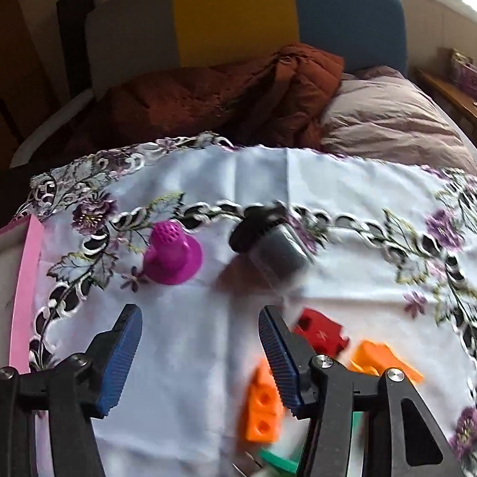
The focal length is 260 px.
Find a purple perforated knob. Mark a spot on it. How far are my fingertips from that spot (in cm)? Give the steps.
Where the fingertips would meet: at (201, 313), depth: about 12.9 cm
Purple perforated knob: at (174, 257), depth: about 22.3 cm
Forward = object depth - fingertip depth = 22.3 - 12.9 = 9.4 cm
Right of the fingertips: about -2.3 cm
Down from the fingertips: about -2.3 cm
Distance = sqrt(forward^2 + right^2 + down^2) = sqrt(9.4^2 + (-2.3)^2 + (-2.3)^2) = 9.9 cm
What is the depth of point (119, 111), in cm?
59.4
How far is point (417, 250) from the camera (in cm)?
20.5
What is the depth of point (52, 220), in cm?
31.3
